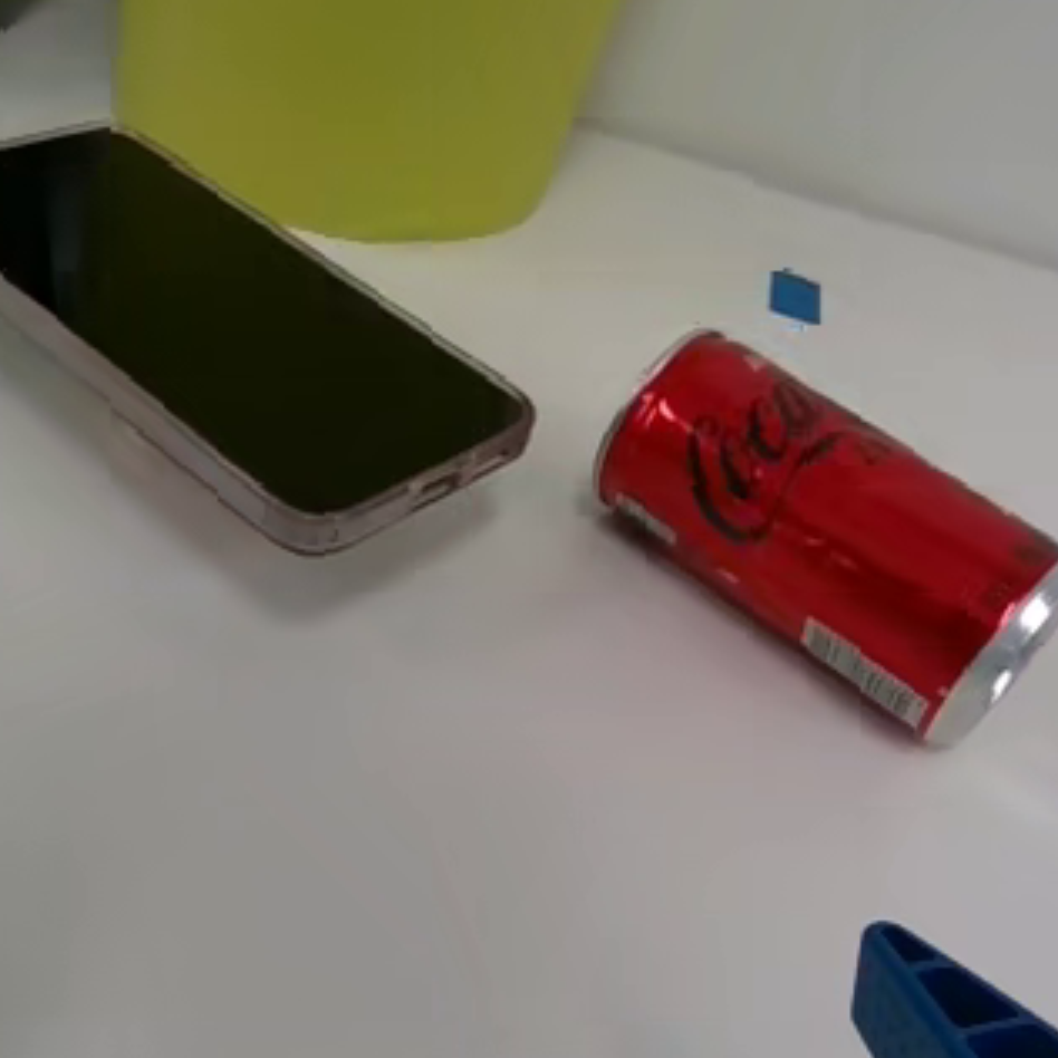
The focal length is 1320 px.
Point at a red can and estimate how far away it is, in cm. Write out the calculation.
Pixel: (835, 530)
Edges: (638, 389), (1021, 665)
Size in pixels = √((1021 - 638)² + (665 - 389)²) = 472 px
Physical size ≈ 10.6 cm
Distance from the camera = focal length × physical size / size in pixels = 1320 × 10.6 / 472 = 29.6 cm
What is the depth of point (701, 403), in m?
0.311
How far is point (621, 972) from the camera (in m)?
0.242
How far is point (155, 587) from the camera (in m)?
0.291
